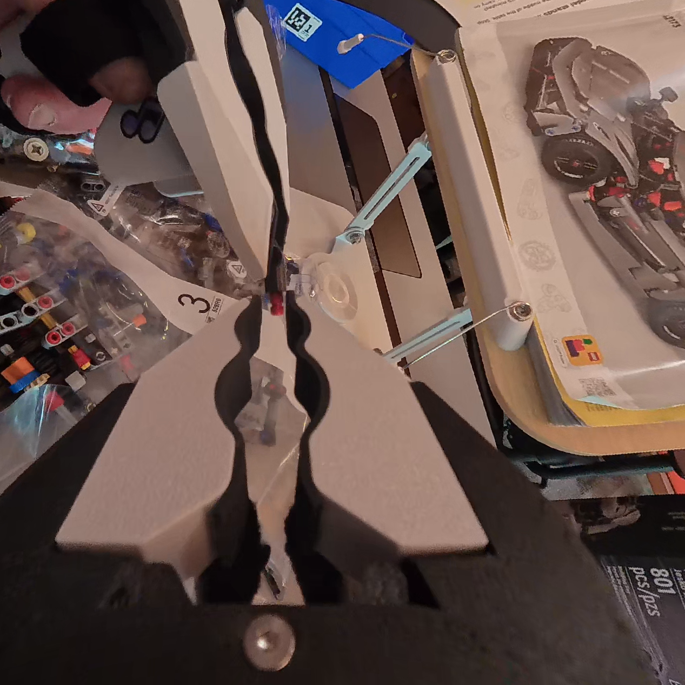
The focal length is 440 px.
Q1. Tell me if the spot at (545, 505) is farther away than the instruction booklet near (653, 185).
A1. no

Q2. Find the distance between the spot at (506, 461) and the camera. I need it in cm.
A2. 8.3 cm

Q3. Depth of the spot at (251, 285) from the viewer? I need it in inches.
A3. 11.4 in

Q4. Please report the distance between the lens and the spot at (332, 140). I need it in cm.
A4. 53.4 cm

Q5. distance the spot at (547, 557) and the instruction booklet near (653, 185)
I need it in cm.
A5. 29.1 cm

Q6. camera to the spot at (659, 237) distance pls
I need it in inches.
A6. 11.0 in

